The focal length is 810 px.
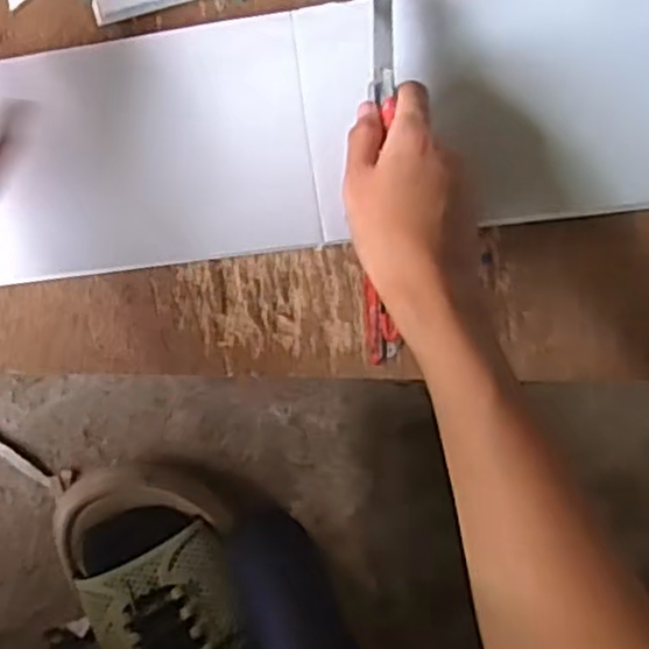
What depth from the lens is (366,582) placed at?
58.2 centimetres

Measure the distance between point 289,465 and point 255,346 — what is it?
0.390 feet

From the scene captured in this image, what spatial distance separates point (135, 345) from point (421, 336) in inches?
6.87

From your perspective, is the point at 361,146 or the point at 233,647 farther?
the point at 233,647

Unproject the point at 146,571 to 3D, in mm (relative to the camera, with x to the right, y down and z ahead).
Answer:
(-109, 147, 497)

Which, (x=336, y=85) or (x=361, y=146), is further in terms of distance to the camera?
(x=336, y=85)

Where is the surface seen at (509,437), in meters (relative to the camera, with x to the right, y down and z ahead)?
(0.073, 0.044, 0.351)

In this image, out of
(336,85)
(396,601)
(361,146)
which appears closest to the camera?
(361,146)

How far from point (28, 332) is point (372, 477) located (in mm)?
252

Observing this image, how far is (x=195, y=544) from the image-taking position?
0.512 m

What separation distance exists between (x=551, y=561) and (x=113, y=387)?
305mm

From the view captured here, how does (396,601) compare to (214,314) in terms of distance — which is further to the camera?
(396,601)

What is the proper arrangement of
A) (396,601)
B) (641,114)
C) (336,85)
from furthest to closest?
(396,601)
(641,114)
(336,85)

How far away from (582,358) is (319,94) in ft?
0.723

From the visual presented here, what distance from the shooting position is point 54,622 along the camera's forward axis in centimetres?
53.8

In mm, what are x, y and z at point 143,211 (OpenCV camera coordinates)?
(-105, -65, 456)

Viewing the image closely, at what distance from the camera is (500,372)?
0.374m

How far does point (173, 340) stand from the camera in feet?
1.531

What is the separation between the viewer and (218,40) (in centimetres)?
44.3

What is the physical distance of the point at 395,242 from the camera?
0.384m

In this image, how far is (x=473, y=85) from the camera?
469 mm

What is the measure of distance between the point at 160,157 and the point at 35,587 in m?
0.296

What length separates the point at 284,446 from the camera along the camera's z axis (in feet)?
1.844
